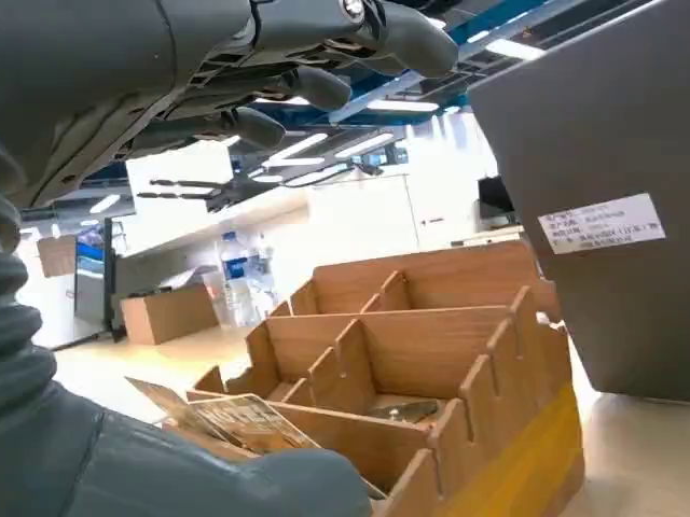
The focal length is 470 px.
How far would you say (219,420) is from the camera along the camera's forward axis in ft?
0.646

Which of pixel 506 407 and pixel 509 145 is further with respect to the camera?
pixel 509 145

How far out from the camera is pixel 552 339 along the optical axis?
23.6 centimetres

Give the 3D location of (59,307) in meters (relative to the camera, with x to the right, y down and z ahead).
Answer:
(-0.998, 0.172, 1.630)

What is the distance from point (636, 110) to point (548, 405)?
15.3 cm

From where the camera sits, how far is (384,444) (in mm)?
188

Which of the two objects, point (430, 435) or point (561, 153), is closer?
point (430, 435)

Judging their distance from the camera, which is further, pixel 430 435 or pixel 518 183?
pixel 518 183

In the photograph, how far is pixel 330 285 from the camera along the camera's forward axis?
14.55 inches

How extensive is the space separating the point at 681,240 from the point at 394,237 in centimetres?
44.3

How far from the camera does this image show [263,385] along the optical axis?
0.342 m

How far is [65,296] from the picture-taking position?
1.647 metres

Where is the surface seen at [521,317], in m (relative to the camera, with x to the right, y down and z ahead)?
(0.082, 0.028, 0.215)

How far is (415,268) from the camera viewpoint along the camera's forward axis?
30.6cm

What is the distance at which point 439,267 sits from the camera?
0.292 metres

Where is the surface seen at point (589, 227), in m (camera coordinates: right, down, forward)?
(0.146, -0.018, 0.274)

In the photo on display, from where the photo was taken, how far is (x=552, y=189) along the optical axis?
0.907ft

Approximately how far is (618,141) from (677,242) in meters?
0.065

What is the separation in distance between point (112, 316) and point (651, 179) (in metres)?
1.516

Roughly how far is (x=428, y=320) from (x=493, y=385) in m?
0.058

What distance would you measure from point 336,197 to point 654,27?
0.455 m
